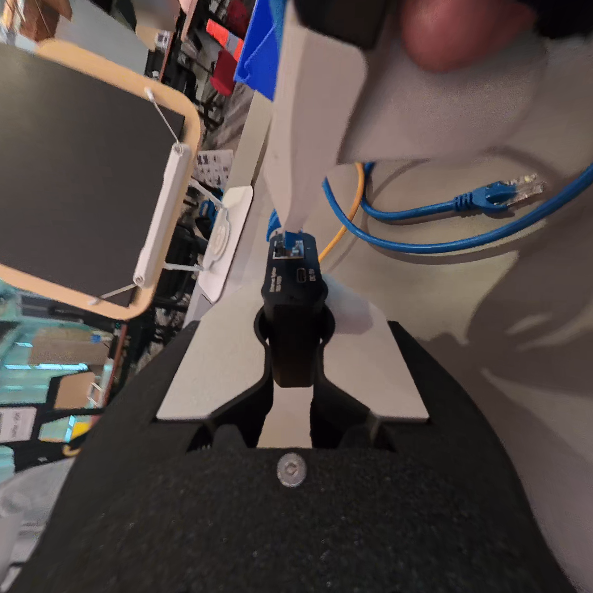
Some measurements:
Who's closer to the camera, the point at (417, 197) or the point at (201, 195)? Answer: The point at (417, 197).
Which lies at a shorter distance from the camera: the black switch at (293, 276) or the point at (14, 220)? Answer: The black switch at (293, 276).
How far away does the point at (566, 405) sit from the point where this was shot, in cm? Answer: 11.0 centimeters.
Does the point at (63, 226) sit beyond the 90 centimeters mark from the camera? Answer: No.
Which is closest to the camera between the point at (167, 154) and the point at (483, 166)? Answer: The point at (483, 166).
Straight-line distance, the point at (483, 166) to the black switch at (293, 276), in cm? Answer: 15.5 centimeters.
The point at (417, 197) to the point at (63, 226), how far, in cm? Answer: 45.7 centimeters.
Distance, the point at (167, 154) to the point at (14, 220), in cm? Answer: 24.2 centimeters.
